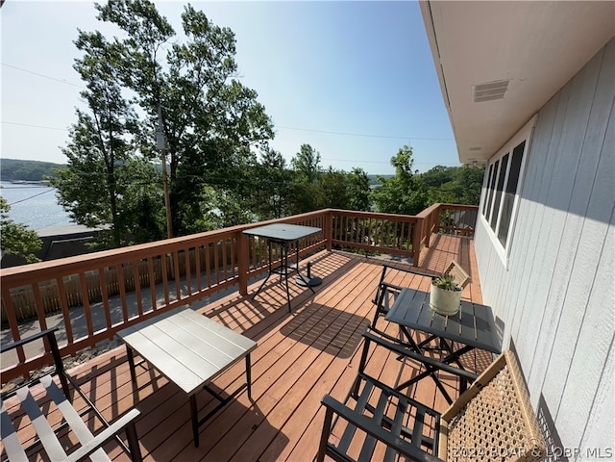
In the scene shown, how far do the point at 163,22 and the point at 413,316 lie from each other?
57.0ft

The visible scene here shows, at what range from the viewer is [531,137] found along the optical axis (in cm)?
243

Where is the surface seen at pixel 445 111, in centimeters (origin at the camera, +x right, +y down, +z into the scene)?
(151, -131, 275)

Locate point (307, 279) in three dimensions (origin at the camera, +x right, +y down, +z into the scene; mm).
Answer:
(8, 804, 4152)

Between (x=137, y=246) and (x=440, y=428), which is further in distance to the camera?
(x=137, y=246)

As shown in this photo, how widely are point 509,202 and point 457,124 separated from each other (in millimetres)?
1188

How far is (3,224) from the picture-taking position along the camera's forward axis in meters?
10.8

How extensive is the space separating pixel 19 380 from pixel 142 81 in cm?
1490

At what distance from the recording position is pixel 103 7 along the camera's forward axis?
37.1 feet

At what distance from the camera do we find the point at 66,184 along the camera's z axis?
1280 cm

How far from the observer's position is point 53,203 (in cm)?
1361

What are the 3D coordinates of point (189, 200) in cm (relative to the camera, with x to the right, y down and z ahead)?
(-711, -183, 1515)

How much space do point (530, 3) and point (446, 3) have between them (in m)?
0.30

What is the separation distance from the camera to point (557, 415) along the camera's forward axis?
1.11 m

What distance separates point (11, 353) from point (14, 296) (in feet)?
9.33

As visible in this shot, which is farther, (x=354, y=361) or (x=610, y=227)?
(x=354, y=361)

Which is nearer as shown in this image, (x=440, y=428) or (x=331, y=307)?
(x=440, y=428)

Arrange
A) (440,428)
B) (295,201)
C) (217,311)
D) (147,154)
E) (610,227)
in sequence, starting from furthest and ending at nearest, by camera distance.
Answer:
(295,201), (147,154), (217,311), (440,428), (610,227)

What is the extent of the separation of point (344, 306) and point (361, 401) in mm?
1994

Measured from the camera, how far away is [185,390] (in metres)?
1.40

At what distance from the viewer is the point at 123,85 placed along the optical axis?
12750 mm

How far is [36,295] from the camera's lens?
1.95 meters

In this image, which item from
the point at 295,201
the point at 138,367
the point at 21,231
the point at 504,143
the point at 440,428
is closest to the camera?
the point at 440,428
